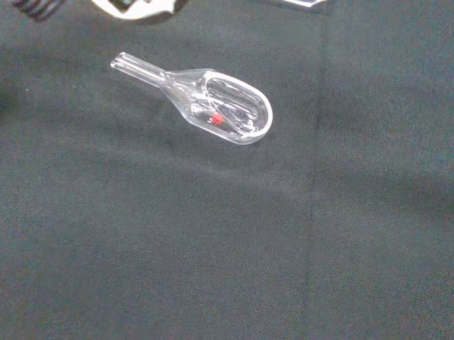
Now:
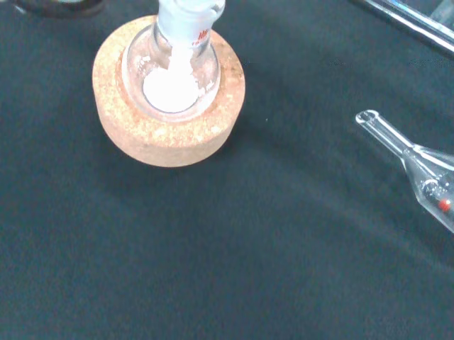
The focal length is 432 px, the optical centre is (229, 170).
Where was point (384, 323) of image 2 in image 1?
[170, 237]
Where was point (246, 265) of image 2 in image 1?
[18, 225]
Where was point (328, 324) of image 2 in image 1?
[112, 254]
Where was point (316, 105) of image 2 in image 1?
[77, 64]
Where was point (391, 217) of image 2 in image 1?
[167, 143]
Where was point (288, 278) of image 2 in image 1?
[64, 224]
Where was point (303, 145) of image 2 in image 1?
[68, 103]
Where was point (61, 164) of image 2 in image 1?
out of view
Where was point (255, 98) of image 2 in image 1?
[11, 73]
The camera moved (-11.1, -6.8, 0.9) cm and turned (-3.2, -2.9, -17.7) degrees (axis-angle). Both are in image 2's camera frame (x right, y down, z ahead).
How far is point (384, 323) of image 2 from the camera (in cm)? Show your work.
Same point in image 1: (170, 237)
Lens distortion: small
With the camera's turn undone = (170, 237) rotated by (3.2, 2.9, 17.7) degrees = (178, 195)
Parallax in x = 178 - 384 = -206 px
Pixels from centre = 178 - 229 = -51 px
Depth = (focal length * move right - pixels from centre * move ahead) / parallax = (432 * (-11.1) - (-51) * 0.9) / (-206) = (-4795.2 - (-45.9)) / (-206) = -4749.3 / (-206) = 23.1 cm
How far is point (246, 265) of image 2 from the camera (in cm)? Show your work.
Same point in image 1: (18, 225)
Lens distortion: small
With the camera's turn undone = (18, 225) rotated by (3.2, 2.9, 17.7) degrees = (42, 138)
Parallax in x = 42 - 246 = -204 px
Pixels from centre = 42 - 229 = -187 px
Depth = (focal length * move right - pixels from centre * move ahead) / parallax = (432 * (-11.1) - (-187) * 0.9) / (-204) = (-4795.2 - (-168.3)) / (-204) = -4626.9 / (-204) = 22.7 cm
